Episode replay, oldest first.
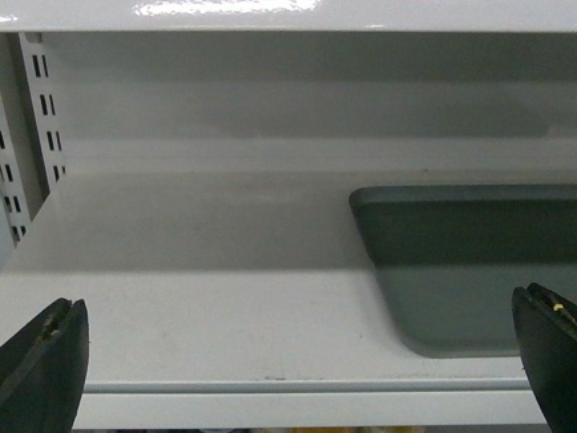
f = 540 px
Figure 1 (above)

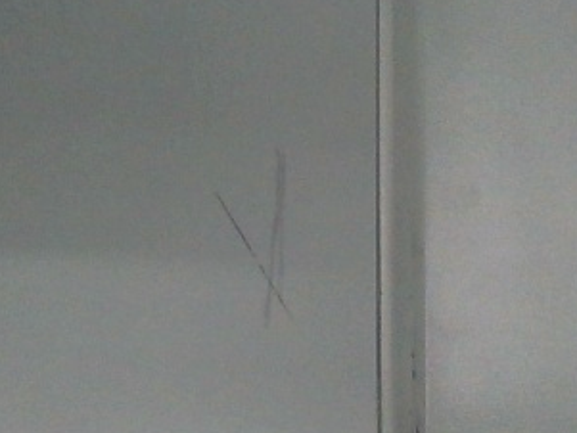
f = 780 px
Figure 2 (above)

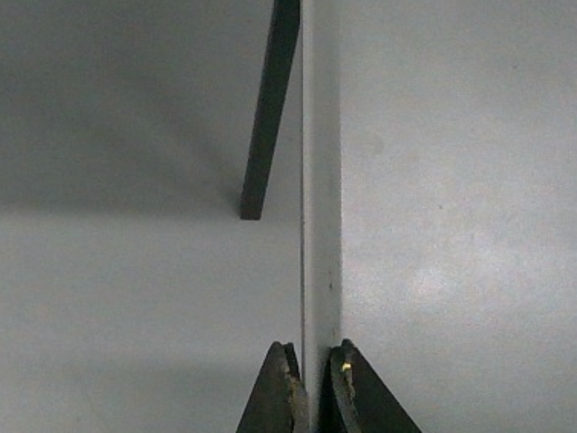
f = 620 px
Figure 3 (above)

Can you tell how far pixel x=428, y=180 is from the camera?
0.117 meters
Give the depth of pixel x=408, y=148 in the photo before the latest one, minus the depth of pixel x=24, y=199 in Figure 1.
-0.571 meters
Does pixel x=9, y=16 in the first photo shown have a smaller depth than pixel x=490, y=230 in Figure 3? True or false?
False
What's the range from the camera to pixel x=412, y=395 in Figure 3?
0.106 meters
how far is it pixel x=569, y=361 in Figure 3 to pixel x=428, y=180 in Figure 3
0.040 meters
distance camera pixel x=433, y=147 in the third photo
0.120 meters
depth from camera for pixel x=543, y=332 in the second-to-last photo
0.108 meters
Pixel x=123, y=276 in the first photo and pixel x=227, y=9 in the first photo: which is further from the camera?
Pixel x=123, y=276 in the first photo
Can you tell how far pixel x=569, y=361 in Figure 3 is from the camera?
0.110 meters
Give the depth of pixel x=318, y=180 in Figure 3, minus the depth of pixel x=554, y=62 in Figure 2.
-0.020 meters
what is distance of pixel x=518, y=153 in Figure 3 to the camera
0.122 meters
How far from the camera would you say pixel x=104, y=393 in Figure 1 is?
0.392 meters
